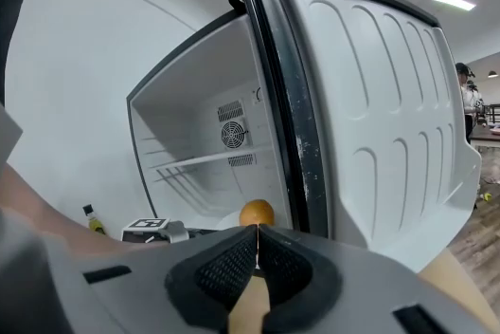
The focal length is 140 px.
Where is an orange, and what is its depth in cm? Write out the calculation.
Position in the image: (257, 213)
Edges: (240, 212), (274, 212)
Apparent size = 274 - 240 = 34 px
True size ≈ 6.6 cm
Depth = focal length * true size / apparent size = 140 * 6.6 / 34 = 27.2 cm
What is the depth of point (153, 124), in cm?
33.6
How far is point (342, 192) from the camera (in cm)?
10.9
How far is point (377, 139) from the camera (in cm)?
12.7
